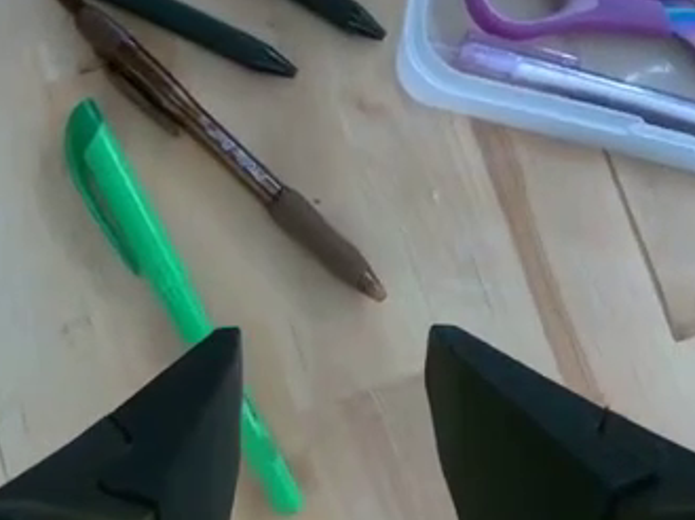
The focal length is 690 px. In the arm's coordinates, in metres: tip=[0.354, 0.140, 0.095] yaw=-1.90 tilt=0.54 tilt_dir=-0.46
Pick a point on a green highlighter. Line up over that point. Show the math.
Green highlighter: at (153, 250)
Going straight down, the gripper lands at: (295, 369)
Error right in the image ~ -0.045 m
Error up in the image ~ 0.035 m
Image right, in the arm's axes = (cos(yaw), sin(yaw)) = (cos(-1.90), sin(-1.90)) = (-0.323, -0.946)
Image up, in the arm's axes = (-sin(yaw), cos(yaw)) = (0.946, -0.323)
Move = error right * image right + error up * image up = -0.045 * (-0.323, -0.946) + 0.035 * (0.946, -0.323) = (0.048, 0.031) m
Goal = tip + move = (0.354, 0.140) + (0.048, 0.031) = (0.402, 0.171) m
Length of the move = sqrt(0.048**2 + 0.031**2) = 0.057 m
Lined up to begin with (within 0.02 m)? 0.057 >= 0.02, so no
